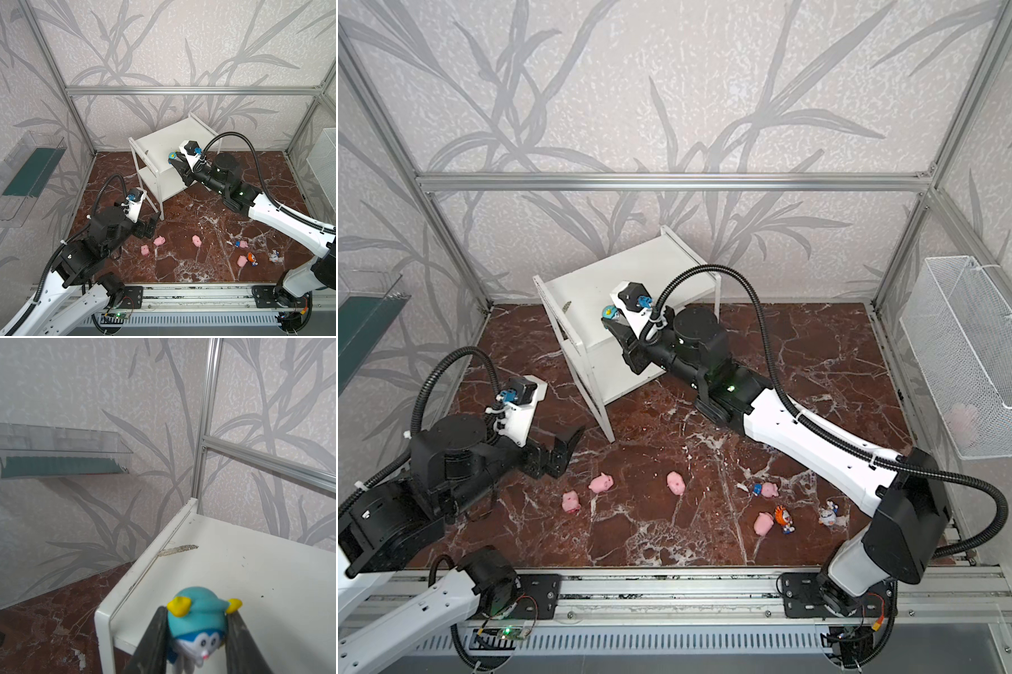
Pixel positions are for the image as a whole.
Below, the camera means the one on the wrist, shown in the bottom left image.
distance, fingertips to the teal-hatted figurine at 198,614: 1.3 cm
